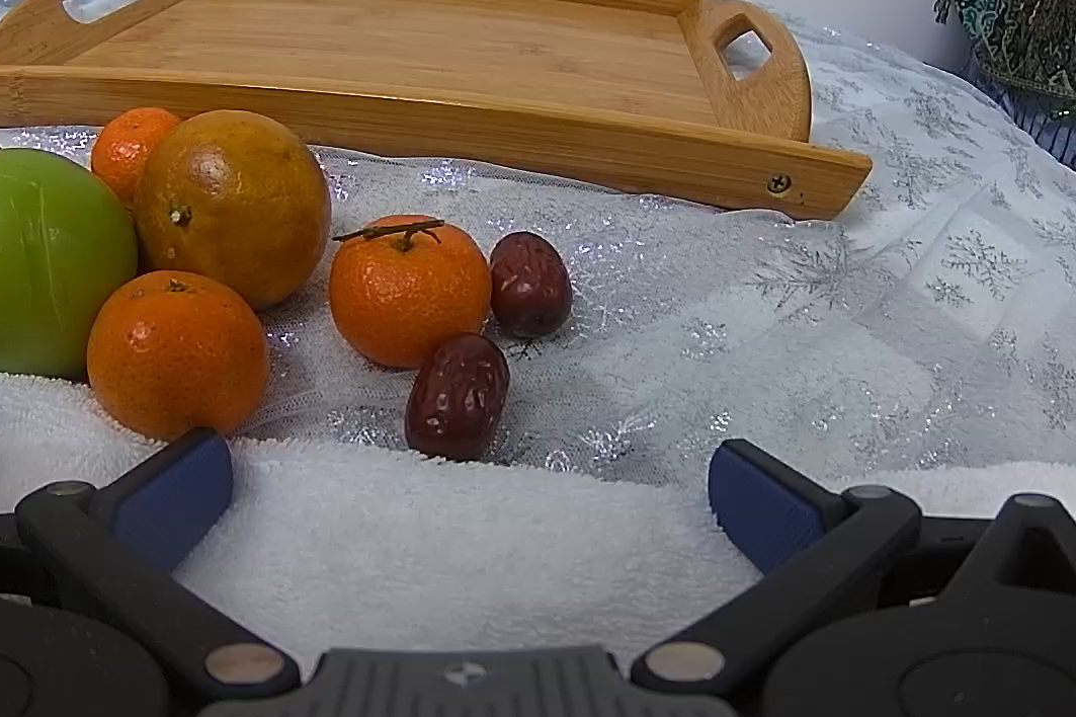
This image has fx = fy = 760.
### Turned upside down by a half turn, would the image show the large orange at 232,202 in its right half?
yes

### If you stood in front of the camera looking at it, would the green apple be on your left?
no

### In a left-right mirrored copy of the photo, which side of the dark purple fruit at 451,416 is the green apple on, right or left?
right

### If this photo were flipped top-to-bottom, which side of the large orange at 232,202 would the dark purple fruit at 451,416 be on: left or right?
right

